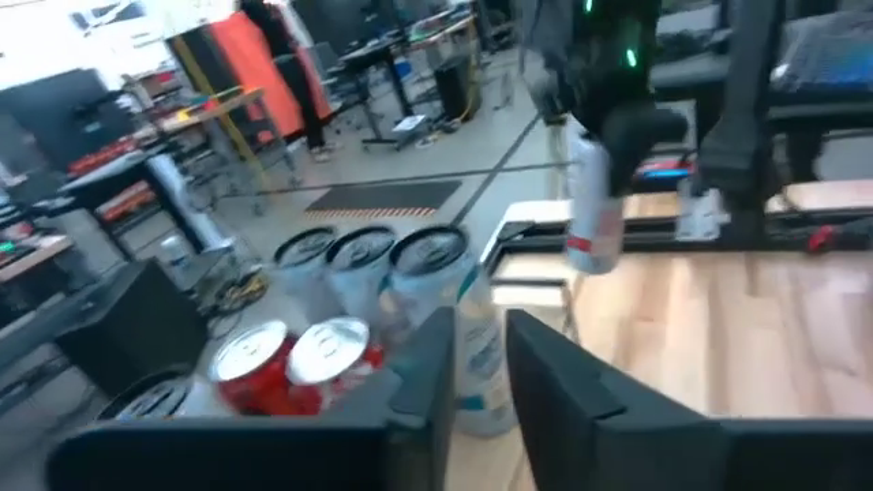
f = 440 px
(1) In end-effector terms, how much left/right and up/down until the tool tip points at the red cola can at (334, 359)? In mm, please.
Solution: 73mm to the left; 95mm down.
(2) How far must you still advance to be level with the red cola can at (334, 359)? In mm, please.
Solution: 127mm.
